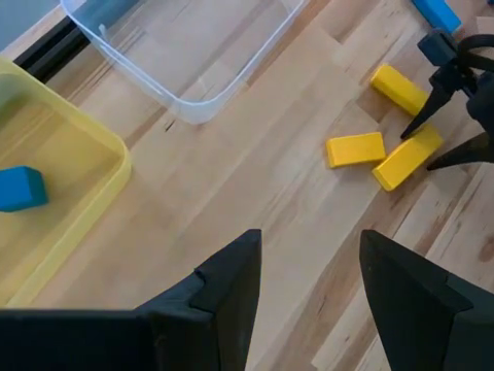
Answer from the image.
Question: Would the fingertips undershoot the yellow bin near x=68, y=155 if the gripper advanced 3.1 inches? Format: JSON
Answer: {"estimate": true}

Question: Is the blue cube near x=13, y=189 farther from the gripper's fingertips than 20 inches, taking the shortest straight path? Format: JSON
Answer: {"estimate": false}

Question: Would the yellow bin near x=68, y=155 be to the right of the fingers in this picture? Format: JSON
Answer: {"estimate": false}

